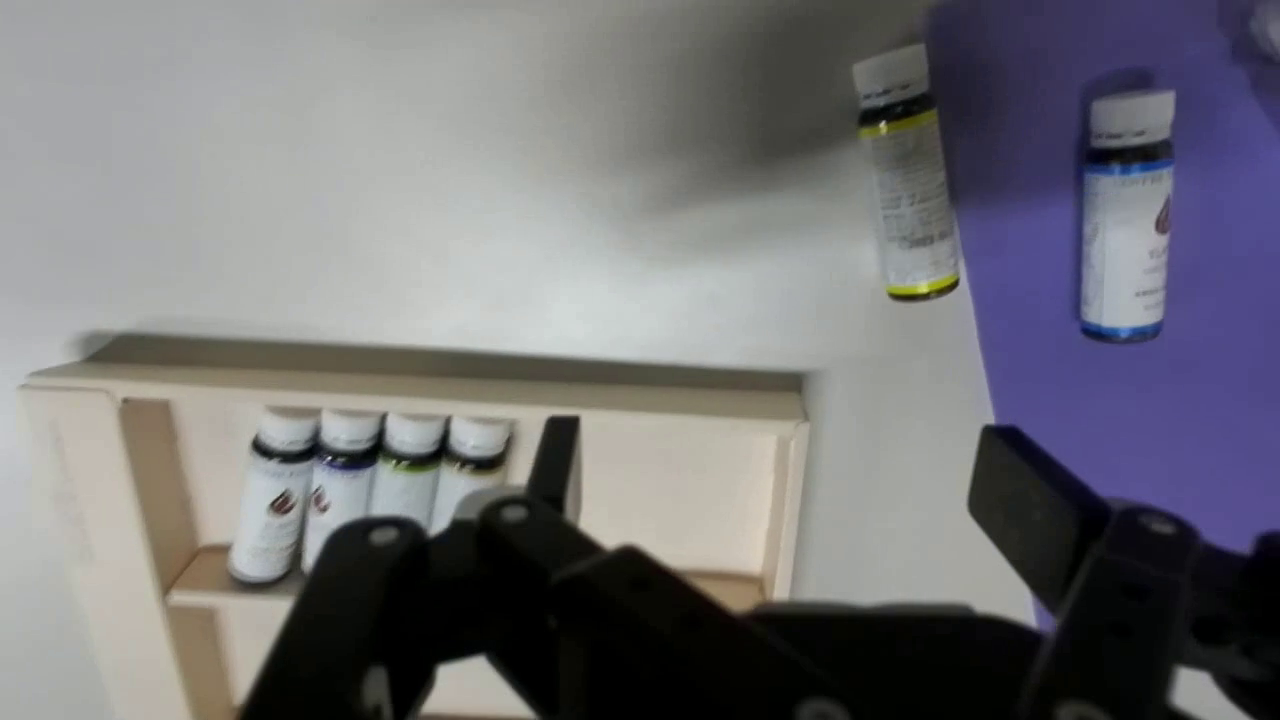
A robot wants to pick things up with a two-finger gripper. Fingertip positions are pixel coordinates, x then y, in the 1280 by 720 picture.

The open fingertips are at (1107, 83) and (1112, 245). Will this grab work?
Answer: No

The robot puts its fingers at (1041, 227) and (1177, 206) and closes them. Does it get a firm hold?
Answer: Yes

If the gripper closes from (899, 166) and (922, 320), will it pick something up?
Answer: No

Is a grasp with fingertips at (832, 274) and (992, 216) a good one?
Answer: Yes

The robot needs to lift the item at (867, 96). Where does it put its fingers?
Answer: [[832, 197], [970, 159]]

